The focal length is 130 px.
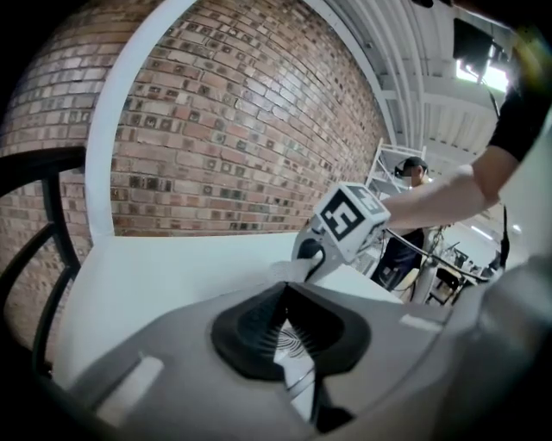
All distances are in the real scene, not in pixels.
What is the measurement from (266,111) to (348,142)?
2.779ft

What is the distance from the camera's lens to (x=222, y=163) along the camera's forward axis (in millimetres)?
536

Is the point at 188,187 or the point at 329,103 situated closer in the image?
the point at 188,187

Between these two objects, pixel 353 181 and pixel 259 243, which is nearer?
pixel 259 243

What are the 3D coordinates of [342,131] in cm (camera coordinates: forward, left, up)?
(91.1, -54.0, 73.4)

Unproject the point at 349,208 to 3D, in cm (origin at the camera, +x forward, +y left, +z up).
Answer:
(13.7, -8.1, 1.0)

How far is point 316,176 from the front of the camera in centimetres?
93.5

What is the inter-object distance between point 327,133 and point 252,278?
103.0 centimetres

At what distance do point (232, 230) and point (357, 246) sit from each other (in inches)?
26.27

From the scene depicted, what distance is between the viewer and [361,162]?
4.245ft

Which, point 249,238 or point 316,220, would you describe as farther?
point 249,238

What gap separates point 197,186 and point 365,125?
1662 mm

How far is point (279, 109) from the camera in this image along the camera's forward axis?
1.866 ft

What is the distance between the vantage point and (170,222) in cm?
48.7

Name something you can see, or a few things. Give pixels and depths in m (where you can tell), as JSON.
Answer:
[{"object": "person", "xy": [413, 173]}, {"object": "brick wall", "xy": [225, 130], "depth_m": 0.482}]

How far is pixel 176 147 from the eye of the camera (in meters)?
0.398

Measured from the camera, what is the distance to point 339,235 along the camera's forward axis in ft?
0.501

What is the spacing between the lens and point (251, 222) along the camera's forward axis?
0.758m
